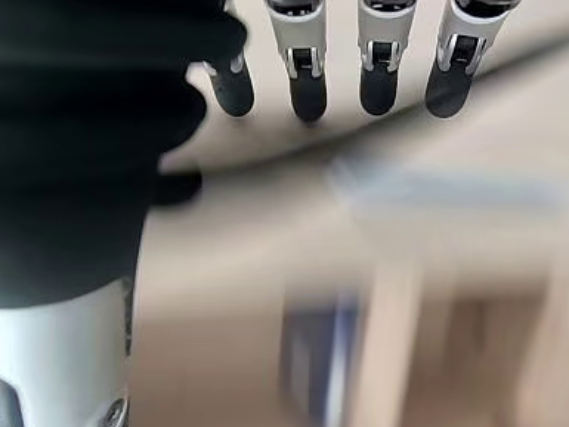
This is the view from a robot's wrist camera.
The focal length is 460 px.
Has point (306, 182) got more than 10 cm of space between it and the camera?
A: Yes
B: No
-> A: Yes
Tell me the distance between the camera and point (451, 163).
A: 12.1 cm
B: 22.4 cm
-> B: 22.4 cm
Tell me the distance between the camera and point (547, 172).
A: 14.4 cm
B: 24.0 cm
-> B: 24.0 cm
Is point (405, 16) nearer to the point the photo was taken from than point (473, 139)?
A: Yes
B: No
-> A: Yes
Work out whether point (49, 176) or point (249, 352) is the more distant one.
A: point (249, 352)
B: point (49, 176)
-> A: point (249, 352)
How far would I have to move to get from point (451, 163) to point (249, 352) in a straight line?
A: 99.7 cm
B: 31.6 cm
C: 56.2 cm
-> C: 56.2 cm
How far is point (49, 176) away from point (405, 16)?
A: 12.9 cm
B: 44.6 cm
C: 24.0 cm
-> A: 12.9 cm
